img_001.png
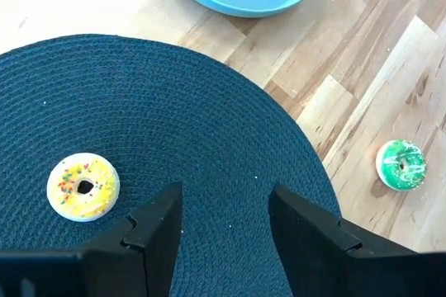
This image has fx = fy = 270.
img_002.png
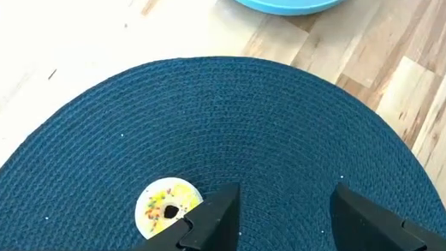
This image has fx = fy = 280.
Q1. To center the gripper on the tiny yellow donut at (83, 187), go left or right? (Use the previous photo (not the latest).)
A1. Left.

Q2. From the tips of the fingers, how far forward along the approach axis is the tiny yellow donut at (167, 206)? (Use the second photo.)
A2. 8.6 cm.

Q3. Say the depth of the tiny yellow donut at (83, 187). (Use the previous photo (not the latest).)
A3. 20.3 cm.

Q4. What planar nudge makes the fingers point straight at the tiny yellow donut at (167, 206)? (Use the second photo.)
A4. 8.4 cm left, 5.7 cm down.

